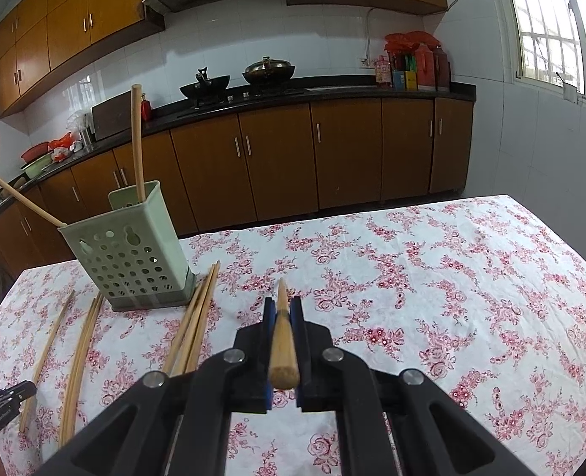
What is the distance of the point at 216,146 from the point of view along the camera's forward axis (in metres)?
1.281

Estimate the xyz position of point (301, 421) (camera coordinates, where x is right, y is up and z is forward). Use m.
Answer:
(0.009, -0.149, 0.173)

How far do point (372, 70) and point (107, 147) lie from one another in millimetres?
1900

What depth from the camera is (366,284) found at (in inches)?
11.71

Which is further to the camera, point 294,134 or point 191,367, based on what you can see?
point 294,134

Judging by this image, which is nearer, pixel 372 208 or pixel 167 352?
pixel 167 352

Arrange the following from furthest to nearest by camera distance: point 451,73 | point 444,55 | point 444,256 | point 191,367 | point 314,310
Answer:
point 451,73, point 444,55, point 444,256, point 314,310, point 191,367

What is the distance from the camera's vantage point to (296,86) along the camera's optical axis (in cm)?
163.6

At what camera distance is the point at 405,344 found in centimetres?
22.2

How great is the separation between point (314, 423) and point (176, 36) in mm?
2112

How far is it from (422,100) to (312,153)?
2.546ft

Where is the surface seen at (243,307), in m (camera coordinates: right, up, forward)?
(-0.056, -0.079, 0.287)

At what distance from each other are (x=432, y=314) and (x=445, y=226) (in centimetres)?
19.9

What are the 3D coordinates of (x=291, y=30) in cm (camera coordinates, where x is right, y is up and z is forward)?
(0.6, 146.6, 140.3)

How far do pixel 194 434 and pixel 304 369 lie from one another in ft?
0.133

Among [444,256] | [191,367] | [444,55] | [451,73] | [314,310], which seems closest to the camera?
[191,367]

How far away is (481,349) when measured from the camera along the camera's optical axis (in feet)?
0.637

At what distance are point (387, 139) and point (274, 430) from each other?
1.529 metres

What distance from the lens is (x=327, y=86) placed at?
166.0 cm

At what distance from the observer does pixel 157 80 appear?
4.730ft

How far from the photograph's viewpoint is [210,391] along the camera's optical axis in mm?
61

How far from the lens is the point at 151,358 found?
0.744 feet

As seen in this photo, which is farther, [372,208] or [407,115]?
[372,208]
